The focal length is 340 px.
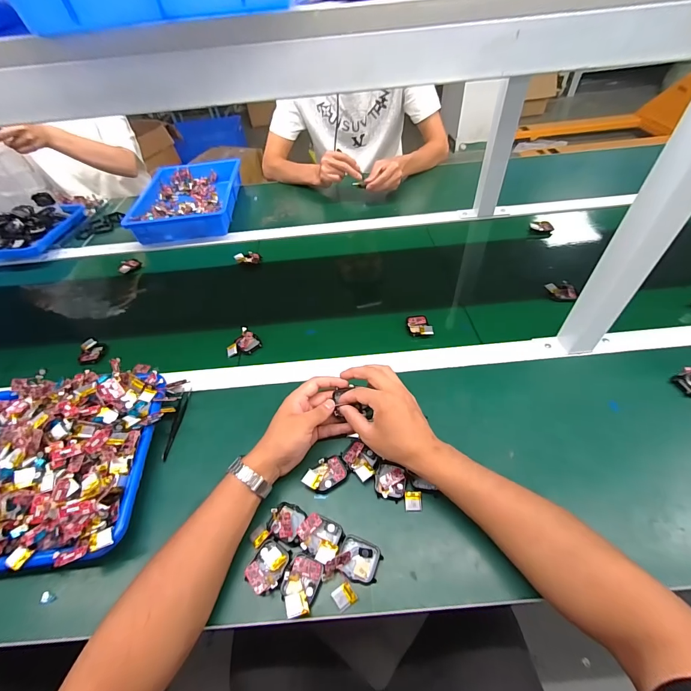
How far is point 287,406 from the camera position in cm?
43.1

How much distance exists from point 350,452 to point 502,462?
0.638ft

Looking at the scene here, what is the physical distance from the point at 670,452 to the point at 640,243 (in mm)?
261

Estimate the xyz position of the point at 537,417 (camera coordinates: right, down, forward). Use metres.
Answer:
(0.258, 0.096, 0.462)

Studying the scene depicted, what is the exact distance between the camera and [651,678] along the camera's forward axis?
25.4cm

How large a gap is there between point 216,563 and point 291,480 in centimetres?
11.8

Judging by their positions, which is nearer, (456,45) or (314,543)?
(456,45)

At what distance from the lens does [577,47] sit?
0.966 ft

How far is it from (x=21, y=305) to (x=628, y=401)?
1.63m

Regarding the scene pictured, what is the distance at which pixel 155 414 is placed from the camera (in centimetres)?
46.8

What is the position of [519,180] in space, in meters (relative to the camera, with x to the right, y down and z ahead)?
(1.104, -1.047, 2.173)

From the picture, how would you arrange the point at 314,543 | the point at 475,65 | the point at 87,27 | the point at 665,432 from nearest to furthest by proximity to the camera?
the point at 87,27 < the point at 475,65 < the point at 314,543 < the point at 665,432

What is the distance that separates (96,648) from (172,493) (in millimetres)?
183

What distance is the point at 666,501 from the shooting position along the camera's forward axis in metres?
0.40

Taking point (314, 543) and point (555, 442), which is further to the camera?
point (555, 442)

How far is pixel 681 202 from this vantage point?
353 mm

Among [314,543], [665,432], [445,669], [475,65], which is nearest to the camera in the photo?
[475,65]

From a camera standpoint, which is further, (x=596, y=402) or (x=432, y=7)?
(x=596, y=402)

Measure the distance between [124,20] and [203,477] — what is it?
499 mm

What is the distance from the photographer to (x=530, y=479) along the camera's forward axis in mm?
427

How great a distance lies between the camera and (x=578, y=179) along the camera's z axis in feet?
6.39

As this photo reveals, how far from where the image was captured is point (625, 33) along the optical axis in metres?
0.29

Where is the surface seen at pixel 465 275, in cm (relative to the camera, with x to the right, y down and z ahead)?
(32.9, -19.4, 94.3)
